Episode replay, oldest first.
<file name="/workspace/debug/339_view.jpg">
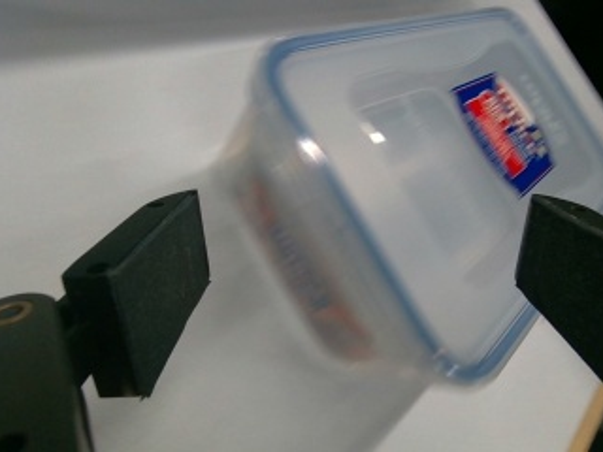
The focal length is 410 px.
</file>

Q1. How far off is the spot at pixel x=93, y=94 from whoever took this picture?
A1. 6.5 inches

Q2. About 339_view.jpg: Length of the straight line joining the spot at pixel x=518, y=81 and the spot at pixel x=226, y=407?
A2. 7.8 inches

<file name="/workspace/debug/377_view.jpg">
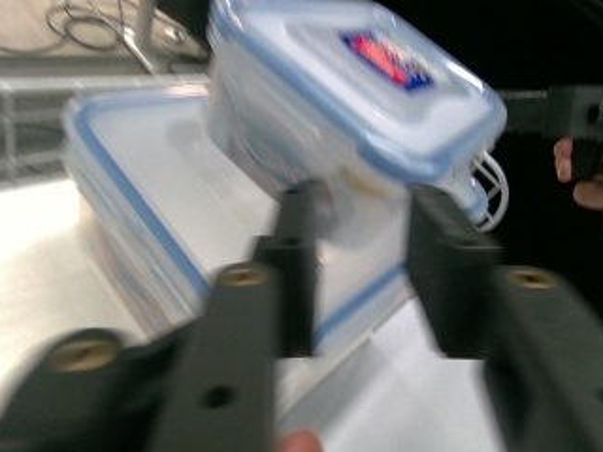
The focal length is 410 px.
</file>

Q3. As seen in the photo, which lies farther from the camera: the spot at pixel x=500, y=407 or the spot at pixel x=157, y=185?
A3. the spot at pixel x=157, y=185

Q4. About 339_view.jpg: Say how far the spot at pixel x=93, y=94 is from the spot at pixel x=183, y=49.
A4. 2.0 inches

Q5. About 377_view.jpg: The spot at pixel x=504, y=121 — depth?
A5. 6.6 inches

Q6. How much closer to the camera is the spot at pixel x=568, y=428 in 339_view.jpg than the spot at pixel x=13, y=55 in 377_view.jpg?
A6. 52.0 inches

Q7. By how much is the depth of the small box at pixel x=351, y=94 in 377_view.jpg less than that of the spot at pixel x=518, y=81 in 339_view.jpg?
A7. 2.5 inches

